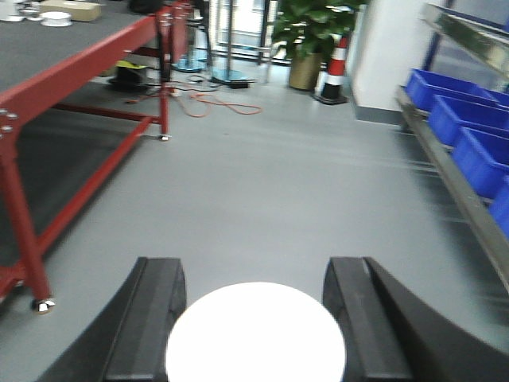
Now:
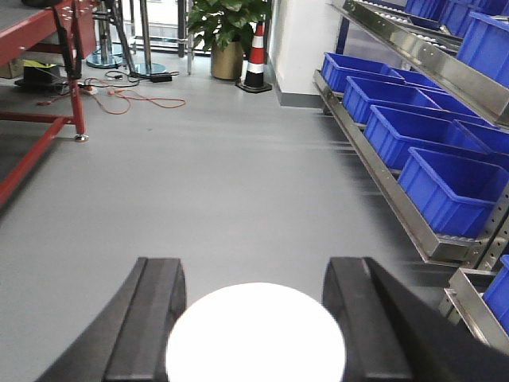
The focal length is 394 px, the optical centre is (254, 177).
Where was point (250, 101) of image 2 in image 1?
[324, 113]
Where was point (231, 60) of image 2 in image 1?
[309, 71]
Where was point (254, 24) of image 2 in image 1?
[338, 36]
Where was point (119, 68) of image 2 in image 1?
[201, 72]
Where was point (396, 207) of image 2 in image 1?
[484, 238]
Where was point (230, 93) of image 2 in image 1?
[305, 103]
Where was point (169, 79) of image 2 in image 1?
[247, 87]
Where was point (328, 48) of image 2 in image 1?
[414, 64]
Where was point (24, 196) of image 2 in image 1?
[111, 187]
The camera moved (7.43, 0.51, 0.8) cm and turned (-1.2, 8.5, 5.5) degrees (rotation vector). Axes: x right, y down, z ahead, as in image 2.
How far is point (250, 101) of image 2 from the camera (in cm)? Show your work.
Same point in image 1: (324, 113)
Lens distortion: small
With the camera's turn undone = (324, 113) rotated by (1.2, -8.5, -5.5) degrees = (258, 102)
Disparity in x = 258 - 250 = 8 px, too small to triangulate
Estimated depth ≈ 313.8 cm
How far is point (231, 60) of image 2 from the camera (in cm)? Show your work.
Same point in image 1: (309, 71)
Lens distortion: small
With the camera's turn undone = (309, 71) rotated by (1.2, -8.5, -5.5) degrees = (240, 61)
Disparity in x = 240 - 231 = 9 px, too small to triangulate
Estimated depth ≈ 341.7 cm
